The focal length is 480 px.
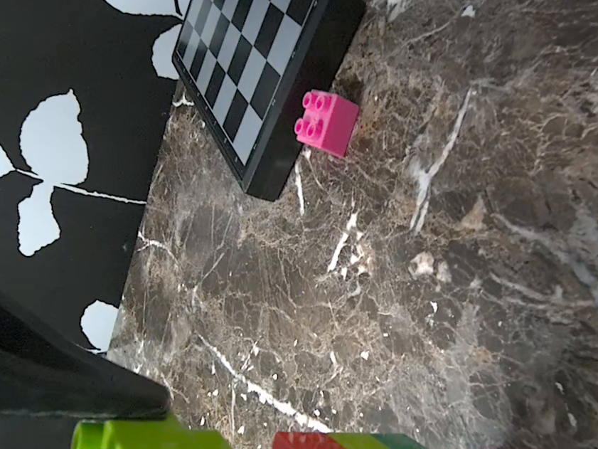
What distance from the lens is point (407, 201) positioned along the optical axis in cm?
25.5

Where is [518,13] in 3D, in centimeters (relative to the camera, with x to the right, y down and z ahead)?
(10.3, -9.0, 22.2)

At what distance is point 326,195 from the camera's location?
0.324m

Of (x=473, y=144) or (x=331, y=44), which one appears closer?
(x=473, y=144)

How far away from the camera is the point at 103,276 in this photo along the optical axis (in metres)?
0.709

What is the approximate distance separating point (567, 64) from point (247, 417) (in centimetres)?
29.0

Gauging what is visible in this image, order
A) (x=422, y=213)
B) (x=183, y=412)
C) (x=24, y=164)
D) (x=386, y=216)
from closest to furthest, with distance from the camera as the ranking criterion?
(x=422, y=213)
(x=386, y=216)
(x=183, y=412)
(x=24, y=164)

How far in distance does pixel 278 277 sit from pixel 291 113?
0.107 m

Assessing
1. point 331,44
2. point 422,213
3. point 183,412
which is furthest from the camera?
point 183,412

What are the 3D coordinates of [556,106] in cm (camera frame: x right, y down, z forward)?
(10.8, -4.6, 19.3)

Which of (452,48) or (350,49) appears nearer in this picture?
(452,48)

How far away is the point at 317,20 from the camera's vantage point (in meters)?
0.322

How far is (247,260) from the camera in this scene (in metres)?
0.398

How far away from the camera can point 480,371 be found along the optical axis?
0.194 m

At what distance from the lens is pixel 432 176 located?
244mm

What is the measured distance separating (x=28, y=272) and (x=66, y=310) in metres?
0.067

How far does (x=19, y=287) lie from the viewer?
2.205ft

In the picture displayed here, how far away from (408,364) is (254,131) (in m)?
0.203

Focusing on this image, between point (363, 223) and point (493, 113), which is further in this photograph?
point (363, 223)

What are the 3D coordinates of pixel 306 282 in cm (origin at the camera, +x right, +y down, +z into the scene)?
(0.7, 3.8, 32.1)

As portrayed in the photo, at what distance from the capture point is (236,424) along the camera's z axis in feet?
1.185

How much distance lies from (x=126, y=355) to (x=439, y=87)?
0.513 meters

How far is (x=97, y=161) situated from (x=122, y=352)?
23.1 cm
